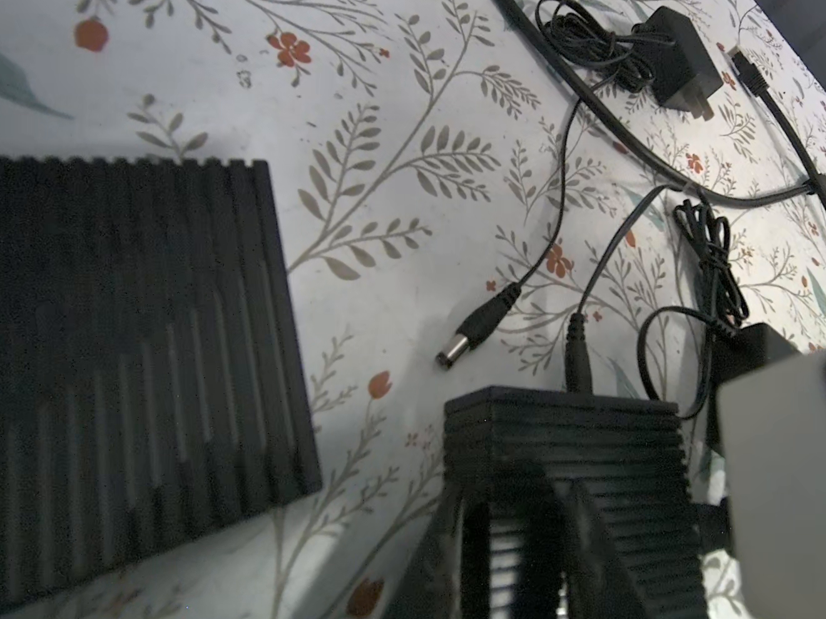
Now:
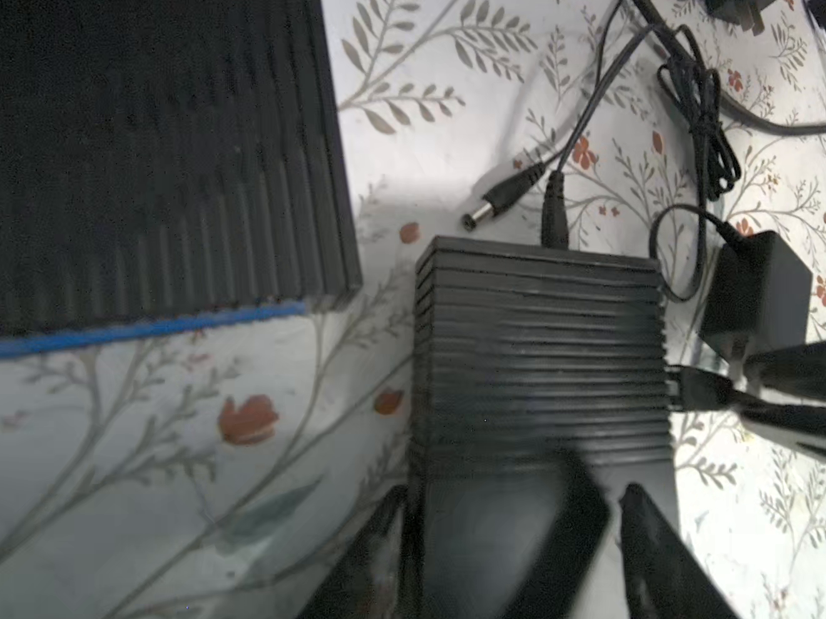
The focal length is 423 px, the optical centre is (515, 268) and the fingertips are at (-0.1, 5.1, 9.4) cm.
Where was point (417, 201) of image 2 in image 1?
[386, 347]
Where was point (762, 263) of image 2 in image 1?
[759, 358]
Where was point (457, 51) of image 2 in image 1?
[420, 181]
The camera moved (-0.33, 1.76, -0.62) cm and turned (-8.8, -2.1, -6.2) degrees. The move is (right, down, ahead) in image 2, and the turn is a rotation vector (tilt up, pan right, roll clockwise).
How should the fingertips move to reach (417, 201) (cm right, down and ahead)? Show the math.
In image 1: (386, 347)
Lens distortion: small, but non-square pixels can throw off triangulation
Estimated depth ~ 12.8 cm
Right of the camera = (x - centre x) * depth / focal length = (417 - 515) * 12.8 / 423 = -3.0 cm
Down from the camera = (y - centre y) * depth / focal length = (201 - 268) * 12.8 / 423 = -2.0 cm
From the fingertips = (right, down, depth) - fingertips = (-3.0, -2.0, 12.8) - (-0.1, 5.1, 9.4) = (-2.9, -7.1, 3.4) cm
If I closed now, would that point be between the fingertips? no
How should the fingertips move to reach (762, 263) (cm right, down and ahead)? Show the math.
In image 1: (759, 358)
Lens distortion: small, but non-square pixels can throw off triangulation
Estimated depth ~ 17.7 cm
Right of the camera = (x - centre x) * depth / focal length = (762 - 515) * 17.7 / 423 = 10.3 cm
Down from the camera = (y - centre y) * depth / focal length = (263 - 268) * 17.7 / 423 = -0.2 cm
From the fingertips = (right, down, depth) - fingertips = (10.3, -0.2, 17.7) - (-0.1, 5.1, 9.4) = (10.4, -5.3, 8.3) cm
If I closed now, would that point be between the fingertips? no
